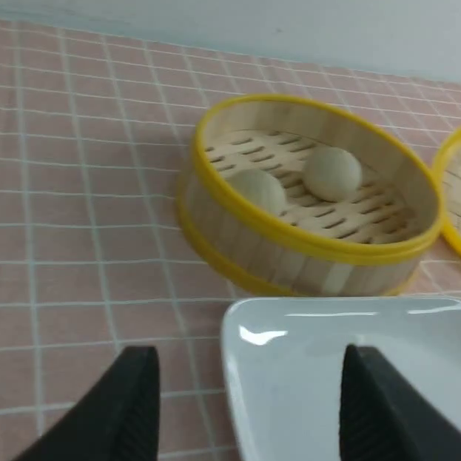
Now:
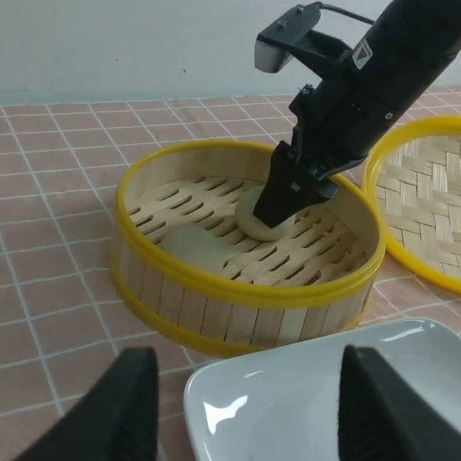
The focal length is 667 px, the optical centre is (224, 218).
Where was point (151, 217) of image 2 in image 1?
[222, 157]
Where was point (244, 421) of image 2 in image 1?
[276, 353]
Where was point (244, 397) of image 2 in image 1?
[280, 331]
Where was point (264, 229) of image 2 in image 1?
[327, 188]
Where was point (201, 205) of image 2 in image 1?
[271, 156]
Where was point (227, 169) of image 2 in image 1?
[302, 128]
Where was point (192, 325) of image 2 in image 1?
[243, 260]
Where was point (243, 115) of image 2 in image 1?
[324, 83]
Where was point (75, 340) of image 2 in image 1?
[133, 253]
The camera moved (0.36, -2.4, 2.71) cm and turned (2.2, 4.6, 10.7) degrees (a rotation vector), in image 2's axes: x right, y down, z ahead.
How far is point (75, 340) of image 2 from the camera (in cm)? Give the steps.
Match in image 1: (133, 253)
Lens distortion: small
Corrected for the turn = (133, 253) rotated by (-2.2, -4.6, -10.7) degrees = (88, 301)
Shift in y = 301 - 340 = -39 px
Pixels from centre = 301 - 218 = 83 px
Depth = (focal length * move down - pixels from centre * move ahead) / shift = (667 * (-2.4) - 83 * 2.71) / (-39) = (-1600.8 - 224.93) / (-39) = -1825.73 / (-39) = 46.8 cm
